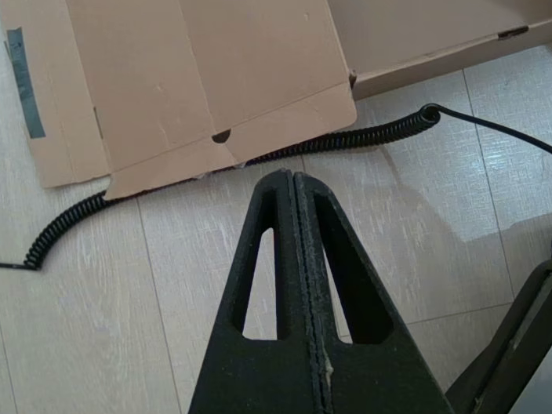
Q1. Give me the depth of the surface at <161, 205>.
A1. around 64.3 centimetres

Q2. Estimate, in the real 3D scene, the distance from the surface at <55, 354> to the surface at <161, 205>.
A2. around 24.0 centimetres

Q3. How far from the camera would you say the surface at <128, 297> is?
A3. around 64.4 centimetres

Q4. What depth does the camera see the surface at <55, 354> at?
A4. around 64.8 centimetres

Q5. Need depth of the surface at <137, 26> from the camera.
A5. around 61.6 centimetres

Q6. At what distance from the camera does the surface at <112, 27> appear?
A6. around 62.8 centimetres

Q7. Compute the depth of the surface at <5, 64> in camera coordinates.
A7. around 65.3 centimetres

